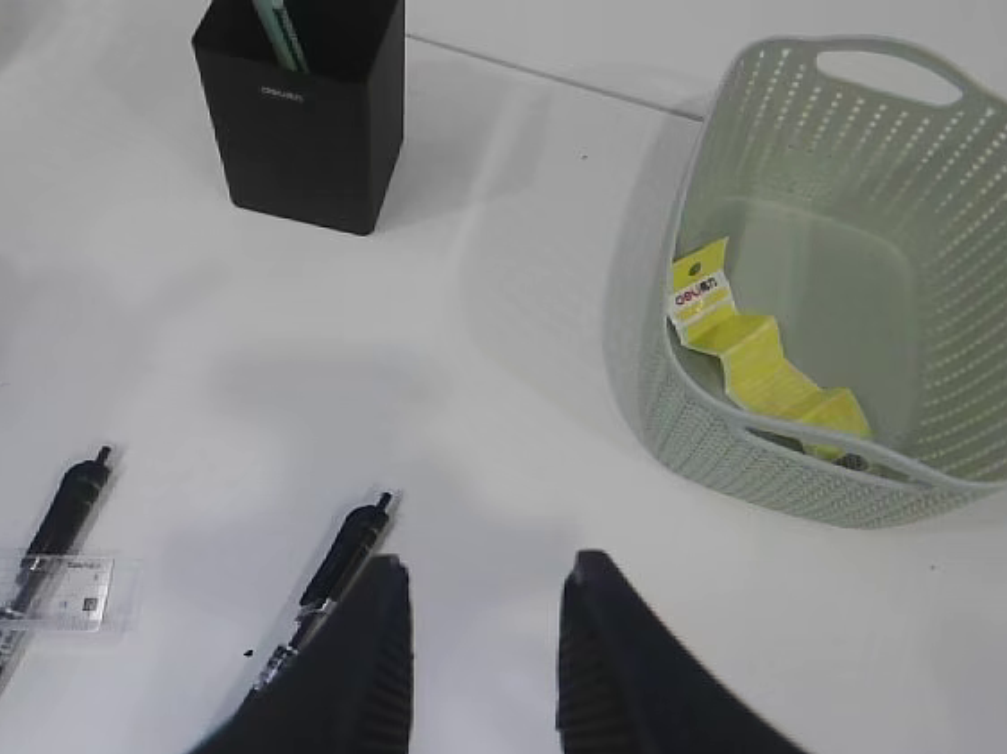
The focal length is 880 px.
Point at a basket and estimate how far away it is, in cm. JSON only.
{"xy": [887, 219], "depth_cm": 46.4}
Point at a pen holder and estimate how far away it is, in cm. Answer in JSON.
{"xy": [310, 142], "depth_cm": 39.4}
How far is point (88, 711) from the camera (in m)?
0.336
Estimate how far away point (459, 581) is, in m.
0.371
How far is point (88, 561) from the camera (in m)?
0.354
